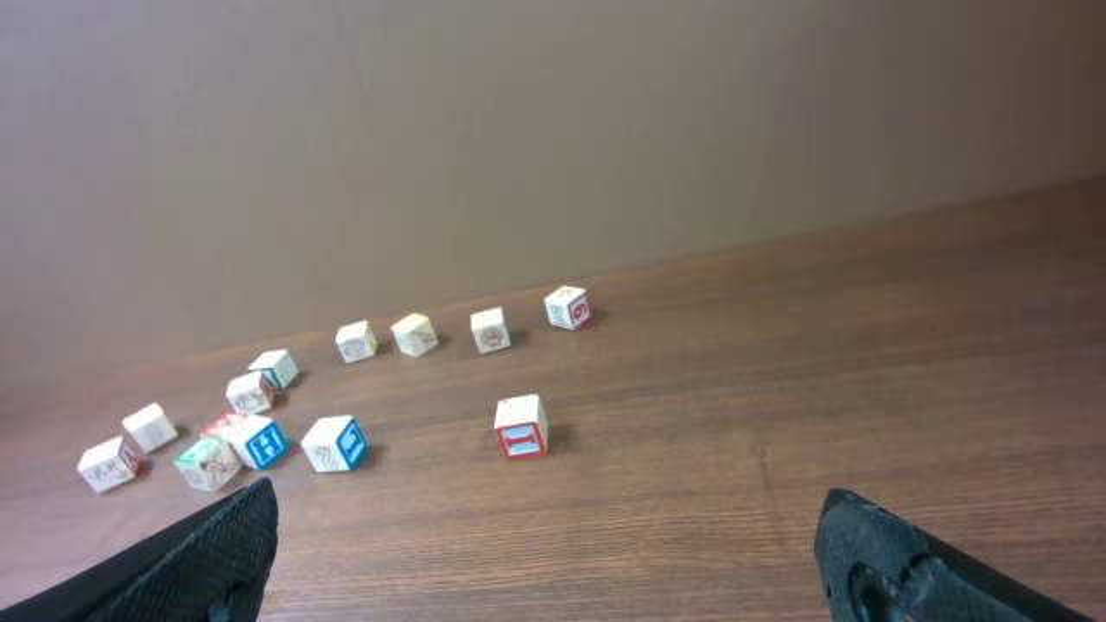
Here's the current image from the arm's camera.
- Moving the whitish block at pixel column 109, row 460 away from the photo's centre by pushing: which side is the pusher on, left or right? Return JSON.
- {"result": "right"}
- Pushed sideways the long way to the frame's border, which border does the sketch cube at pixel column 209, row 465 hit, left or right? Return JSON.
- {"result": "right"}
